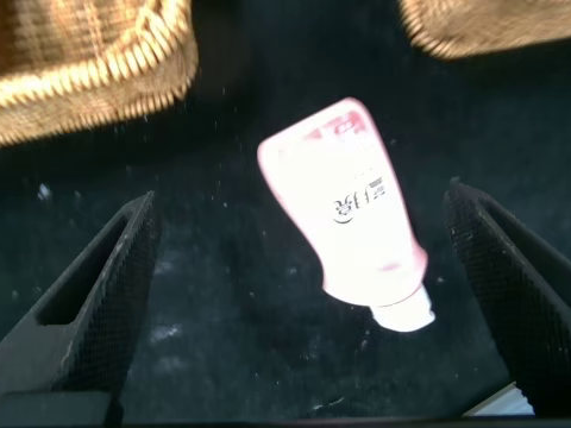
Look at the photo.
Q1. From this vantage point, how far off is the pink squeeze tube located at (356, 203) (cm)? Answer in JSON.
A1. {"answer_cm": 17.4}

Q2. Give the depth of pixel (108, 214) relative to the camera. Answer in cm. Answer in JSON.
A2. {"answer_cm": 18.2}

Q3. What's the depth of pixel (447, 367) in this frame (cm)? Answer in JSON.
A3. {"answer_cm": 21.7}

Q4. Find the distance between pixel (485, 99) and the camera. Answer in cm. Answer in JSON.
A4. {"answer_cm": 21.0}

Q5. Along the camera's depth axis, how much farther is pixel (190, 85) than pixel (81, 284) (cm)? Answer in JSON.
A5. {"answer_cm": 10.2}

